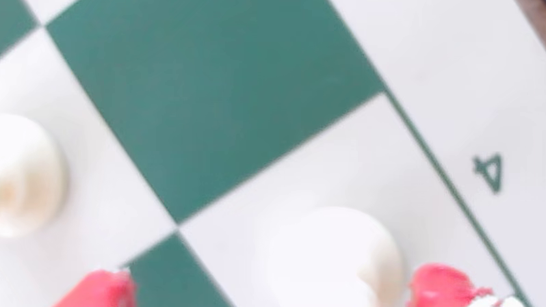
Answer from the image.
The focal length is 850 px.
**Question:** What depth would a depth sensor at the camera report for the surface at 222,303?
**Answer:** 126 millimetres

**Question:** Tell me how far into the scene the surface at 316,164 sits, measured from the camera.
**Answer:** 121 millimetres

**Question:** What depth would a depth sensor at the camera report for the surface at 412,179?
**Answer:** 121 millimetres

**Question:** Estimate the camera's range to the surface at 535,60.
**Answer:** 116 millimetres

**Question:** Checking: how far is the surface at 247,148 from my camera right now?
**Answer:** 122 millimetres

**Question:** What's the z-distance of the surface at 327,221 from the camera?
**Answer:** 122 millimetres

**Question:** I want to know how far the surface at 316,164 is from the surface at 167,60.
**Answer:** 26 millimetres

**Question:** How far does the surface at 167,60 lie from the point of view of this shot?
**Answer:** 121 millimetres

